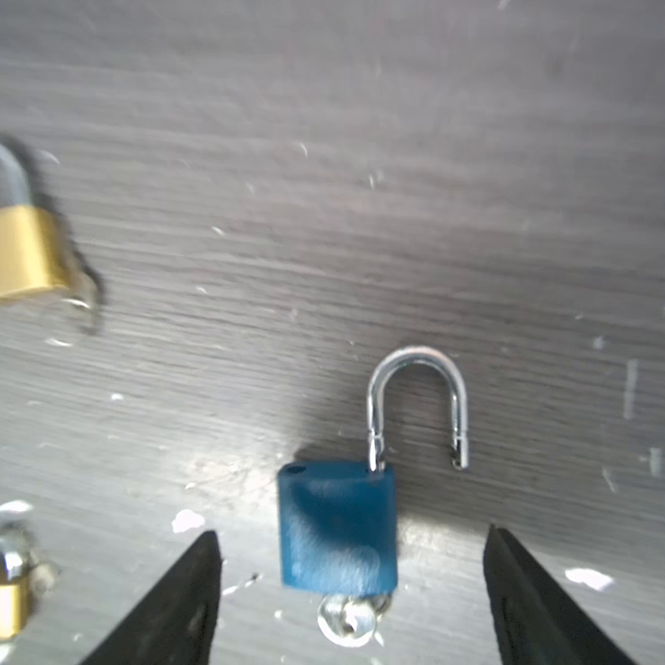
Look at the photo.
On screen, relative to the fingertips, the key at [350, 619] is lower.
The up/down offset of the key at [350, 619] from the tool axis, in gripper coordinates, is 55 millimetres down.
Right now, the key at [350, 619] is 56 millimetres from the gripper tips.
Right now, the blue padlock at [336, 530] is 22 millimetres from the gripper tips.
